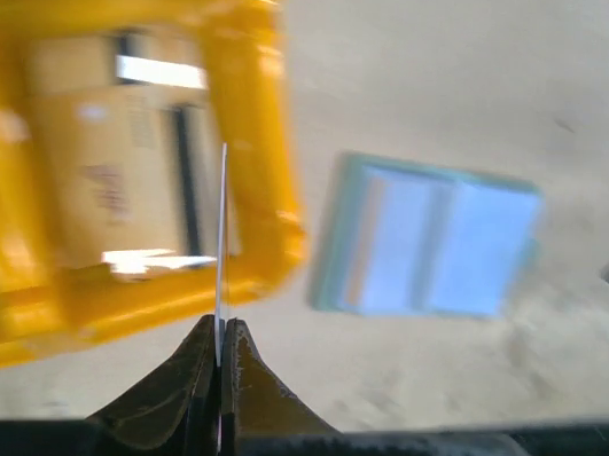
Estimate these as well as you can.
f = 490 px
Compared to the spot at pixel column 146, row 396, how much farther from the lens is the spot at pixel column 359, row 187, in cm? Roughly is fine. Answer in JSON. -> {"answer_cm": 24}
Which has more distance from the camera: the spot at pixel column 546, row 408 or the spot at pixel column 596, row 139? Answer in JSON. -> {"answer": "spot at pixel column 546, row 408"}
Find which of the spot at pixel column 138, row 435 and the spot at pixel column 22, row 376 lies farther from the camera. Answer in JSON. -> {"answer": "spot at pixel column 22, row 376"}
